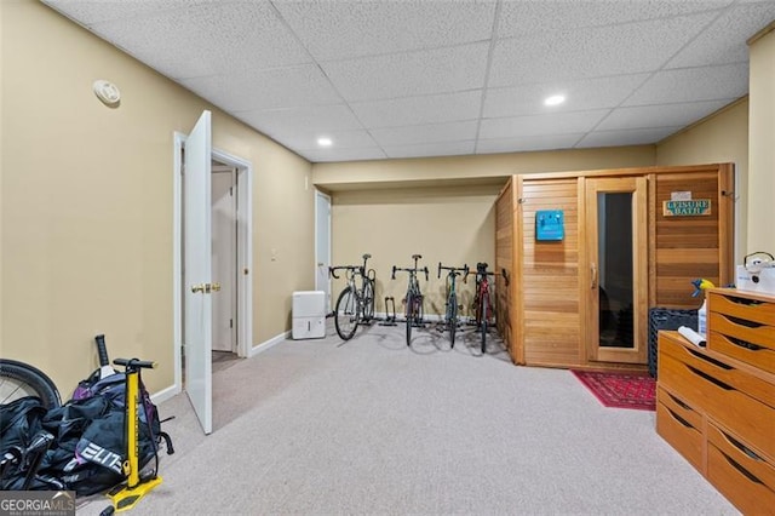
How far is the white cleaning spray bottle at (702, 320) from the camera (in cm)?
188.3
